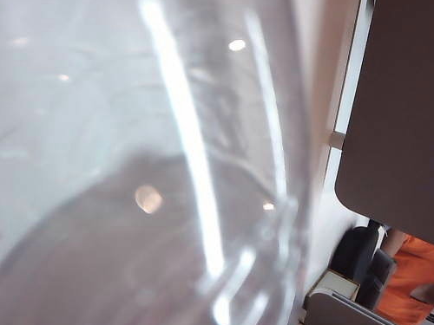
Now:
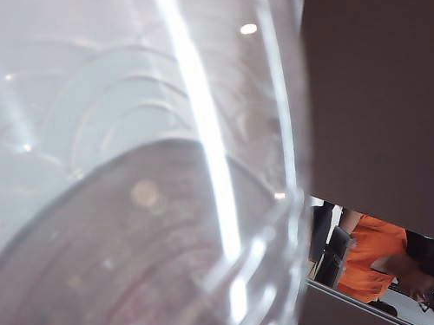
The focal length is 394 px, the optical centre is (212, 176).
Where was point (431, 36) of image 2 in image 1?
out of view
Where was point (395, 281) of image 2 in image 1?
out of view
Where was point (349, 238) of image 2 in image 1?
[392, 263]
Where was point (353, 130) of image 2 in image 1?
[416, 150]
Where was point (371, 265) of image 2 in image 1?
[411, 293]
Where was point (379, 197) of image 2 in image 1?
out of view
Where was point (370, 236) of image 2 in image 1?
[412, 262]
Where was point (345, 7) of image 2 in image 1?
[418, 22]
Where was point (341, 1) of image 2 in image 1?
[414, 16]
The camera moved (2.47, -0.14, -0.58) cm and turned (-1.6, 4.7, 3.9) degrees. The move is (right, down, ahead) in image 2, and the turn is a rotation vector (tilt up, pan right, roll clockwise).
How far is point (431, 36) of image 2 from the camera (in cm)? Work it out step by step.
Same point in image 1: out of view, so can't triangulate
Depth ≈ 40.1 cm
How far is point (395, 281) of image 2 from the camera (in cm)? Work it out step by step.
Same point in image 1: out of view, so can't triangulate
Depth ≈ 180.2 cm
